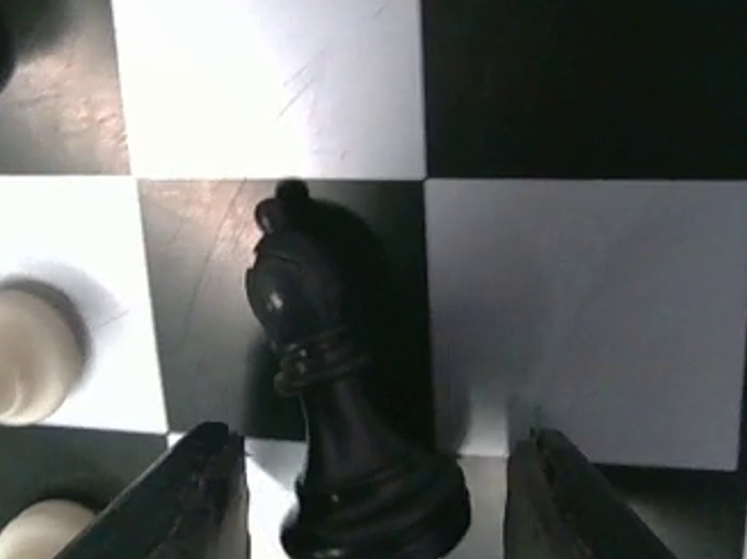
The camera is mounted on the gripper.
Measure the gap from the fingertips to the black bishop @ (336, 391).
about 1.2 cm

